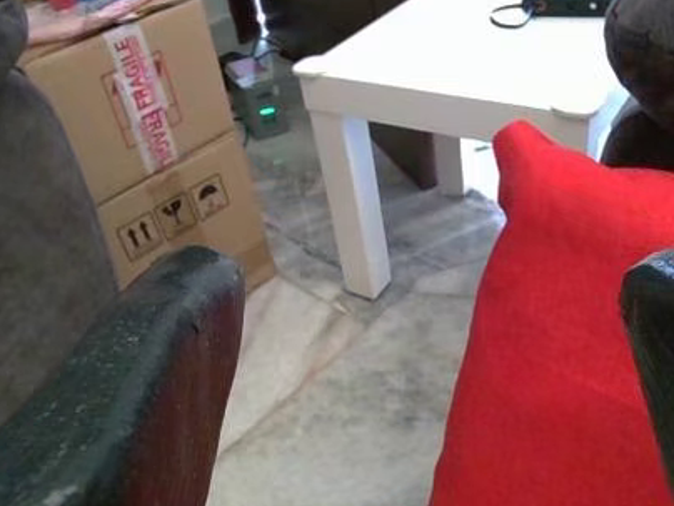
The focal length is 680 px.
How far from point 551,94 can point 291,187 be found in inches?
26.08

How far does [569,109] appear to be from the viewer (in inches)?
23.99

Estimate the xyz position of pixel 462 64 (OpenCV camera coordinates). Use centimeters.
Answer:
(13.8, -20.7, 72.7)

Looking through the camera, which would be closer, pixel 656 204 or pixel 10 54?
pixel 656 204

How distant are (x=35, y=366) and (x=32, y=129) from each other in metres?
0.207

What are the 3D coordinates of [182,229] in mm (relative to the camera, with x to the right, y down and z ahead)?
(-205, -32, 913)

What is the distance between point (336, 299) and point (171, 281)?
90.6 cm

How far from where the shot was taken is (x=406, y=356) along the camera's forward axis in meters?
0.888

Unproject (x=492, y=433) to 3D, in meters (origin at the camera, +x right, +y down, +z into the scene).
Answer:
(0.070, 0.081, 0.301)

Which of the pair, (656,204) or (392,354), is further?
(392,354)

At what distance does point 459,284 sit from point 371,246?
5.90 inches

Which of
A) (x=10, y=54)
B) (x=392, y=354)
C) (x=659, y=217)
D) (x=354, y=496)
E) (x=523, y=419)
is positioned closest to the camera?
(x=659, y=217)

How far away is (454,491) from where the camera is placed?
1.046 ft

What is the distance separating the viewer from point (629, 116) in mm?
331

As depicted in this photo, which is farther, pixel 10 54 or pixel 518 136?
pixel 10 54

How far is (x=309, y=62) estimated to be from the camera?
805mm

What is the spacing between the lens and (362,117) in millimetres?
781

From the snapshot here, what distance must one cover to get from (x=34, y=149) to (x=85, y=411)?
52.8 centimetres

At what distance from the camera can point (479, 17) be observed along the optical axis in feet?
2.732

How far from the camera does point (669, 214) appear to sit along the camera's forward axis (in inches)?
9.82

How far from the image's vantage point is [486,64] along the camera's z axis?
28.20 inches

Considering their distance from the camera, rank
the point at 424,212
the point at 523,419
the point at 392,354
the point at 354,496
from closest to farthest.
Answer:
the point at 523,419, the point at 354,496, the point at 392,354, the point at 424,212
